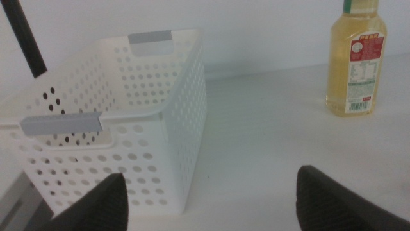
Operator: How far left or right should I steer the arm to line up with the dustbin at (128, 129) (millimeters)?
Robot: 68 millimeters to the left
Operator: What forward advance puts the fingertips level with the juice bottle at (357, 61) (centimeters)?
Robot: 28.6 centimeters
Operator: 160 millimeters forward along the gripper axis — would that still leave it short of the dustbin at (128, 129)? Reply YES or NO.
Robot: NO
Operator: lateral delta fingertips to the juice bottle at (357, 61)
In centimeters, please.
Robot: 19.8 centimeters to the right
